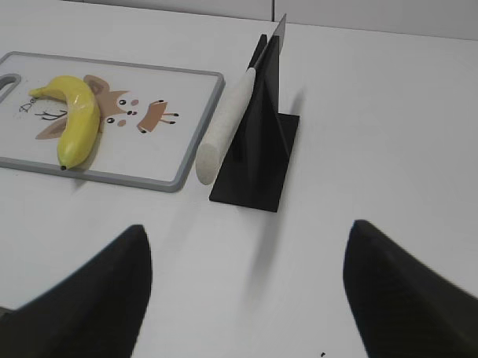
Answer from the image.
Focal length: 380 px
(1) Is the tool tip left of the knife stand @ <263, 149>? (yes/no)
Solution: Yes.
(2) How far laterally do the gripper fingers have to travel to be aligned with the knife handle @ <224, 126> (centimeters)?
Solution: Left: 1.6cm.
(3) Say the depth of the knife handle @ <224, 126>. Answer in centimeters.
Solution: Approx. 29.5cm.
(4) Is the knife stand @ <263, 149> still farther away than 13cm along the line the tool tip is pointing? (yes/no)
Solution: Yes.
